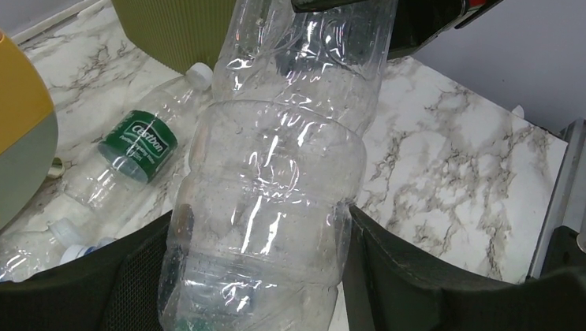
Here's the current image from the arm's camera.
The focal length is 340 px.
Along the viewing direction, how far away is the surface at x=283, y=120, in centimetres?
about 10.8cm
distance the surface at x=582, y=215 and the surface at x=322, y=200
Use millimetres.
about 511mm
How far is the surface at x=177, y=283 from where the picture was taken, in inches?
about 3.6in
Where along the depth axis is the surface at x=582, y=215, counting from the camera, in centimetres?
about 45.7cm
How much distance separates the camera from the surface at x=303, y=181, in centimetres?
about 10.5cm
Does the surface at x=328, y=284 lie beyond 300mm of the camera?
no
